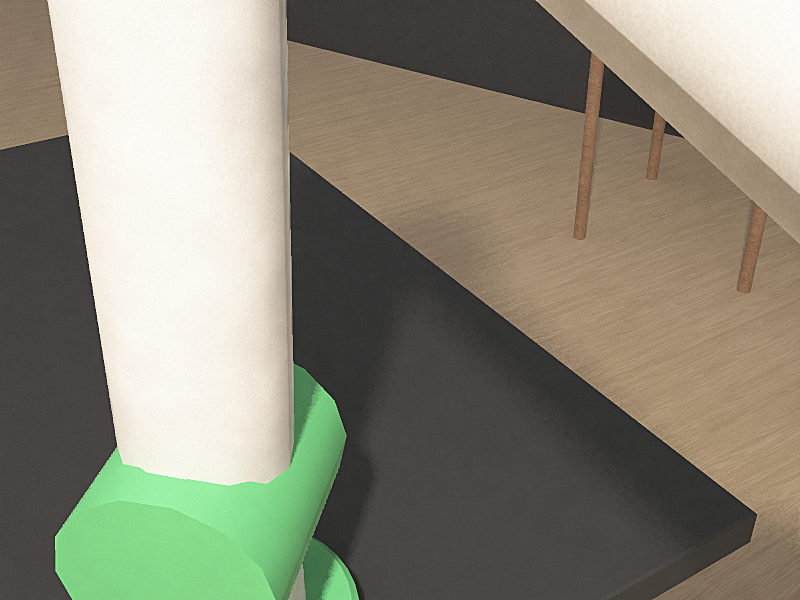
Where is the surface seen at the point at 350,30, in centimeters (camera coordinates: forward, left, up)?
(319.0, 16.5, 90.0)

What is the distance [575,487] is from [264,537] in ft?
0.943

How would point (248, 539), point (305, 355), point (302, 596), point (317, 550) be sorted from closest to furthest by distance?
point (248, 539)
point (302, 596)
point (317, 550)
point (305, 355)

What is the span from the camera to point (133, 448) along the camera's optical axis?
0.405 meters

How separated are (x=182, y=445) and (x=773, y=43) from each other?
0.302 metres

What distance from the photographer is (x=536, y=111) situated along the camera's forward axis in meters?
2.802

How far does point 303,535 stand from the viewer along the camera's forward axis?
43.8cm

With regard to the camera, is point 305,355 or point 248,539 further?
point 305,355

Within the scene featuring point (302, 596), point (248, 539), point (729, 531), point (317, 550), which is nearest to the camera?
point (248, 539)

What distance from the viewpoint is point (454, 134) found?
8.750 ft

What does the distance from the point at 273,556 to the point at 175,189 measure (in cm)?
16.9

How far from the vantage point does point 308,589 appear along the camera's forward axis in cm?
52.1

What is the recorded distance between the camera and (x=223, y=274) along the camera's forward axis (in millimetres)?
352

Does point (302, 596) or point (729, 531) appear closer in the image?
point (302, 596)

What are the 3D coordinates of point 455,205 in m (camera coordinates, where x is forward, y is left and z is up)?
(2.305, -0.134, 0.228)

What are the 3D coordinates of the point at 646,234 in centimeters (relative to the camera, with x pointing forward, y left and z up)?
(217.3, -56.1, 14.9)

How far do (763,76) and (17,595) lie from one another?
543 millimetres

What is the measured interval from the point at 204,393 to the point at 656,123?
2127 millimetres

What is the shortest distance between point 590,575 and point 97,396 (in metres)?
0.385

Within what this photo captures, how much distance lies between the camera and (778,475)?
1.512 meters

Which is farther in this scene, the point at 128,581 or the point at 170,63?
the point at 128,581

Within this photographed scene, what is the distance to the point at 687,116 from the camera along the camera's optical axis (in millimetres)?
171

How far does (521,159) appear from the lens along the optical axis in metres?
2.522
